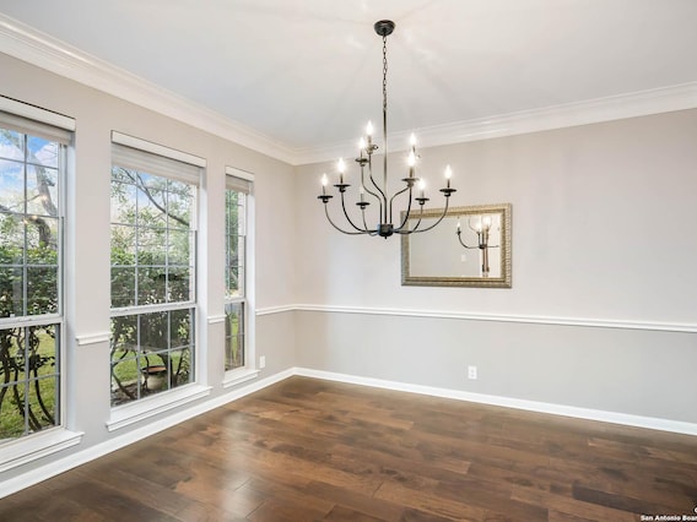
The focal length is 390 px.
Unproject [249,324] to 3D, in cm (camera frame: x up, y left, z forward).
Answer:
(-68, 106, 423)

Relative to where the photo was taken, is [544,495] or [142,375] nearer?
[544,495]

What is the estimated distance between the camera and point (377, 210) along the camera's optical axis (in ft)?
14.4

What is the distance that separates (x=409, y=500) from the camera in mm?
2256

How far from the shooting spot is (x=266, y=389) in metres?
4.28

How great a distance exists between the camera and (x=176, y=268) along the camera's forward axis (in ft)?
11.6

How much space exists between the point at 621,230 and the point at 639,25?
5.36 ft

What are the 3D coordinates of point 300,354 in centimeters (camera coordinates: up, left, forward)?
(-115, 59, 483)

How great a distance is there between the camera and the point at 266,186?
4.41 meters

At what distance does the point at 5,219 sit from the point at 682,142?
486cm

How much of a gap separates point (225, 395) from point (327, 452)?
146 cm

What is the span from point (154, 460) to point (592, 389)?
353 cm

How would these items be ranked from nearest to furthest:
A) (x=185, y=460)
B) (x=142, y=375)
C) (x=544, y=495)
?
(x=544, y=495) → (x=185, y=460) → (x=142, y=375)

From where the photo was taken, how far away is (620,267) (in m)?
3.27

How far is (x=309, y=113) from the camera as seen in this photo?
3592 millimetres

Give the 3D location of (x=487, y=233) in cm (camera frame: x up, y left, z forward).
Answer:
(27, -135, 379)

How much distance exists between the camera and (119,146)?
2.99 meters

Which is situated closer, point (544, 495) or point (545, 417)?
point (544, 495)

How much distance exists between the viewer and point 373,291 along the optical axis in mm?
4391

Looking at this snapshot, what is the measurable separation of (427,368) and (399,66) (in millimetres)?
2859

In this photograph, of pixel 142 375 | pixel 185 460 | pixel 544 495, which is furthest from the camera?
pixel 142 375

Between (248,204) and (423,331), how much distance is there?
232 centimetres

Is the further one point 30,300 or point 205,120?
point 205,120
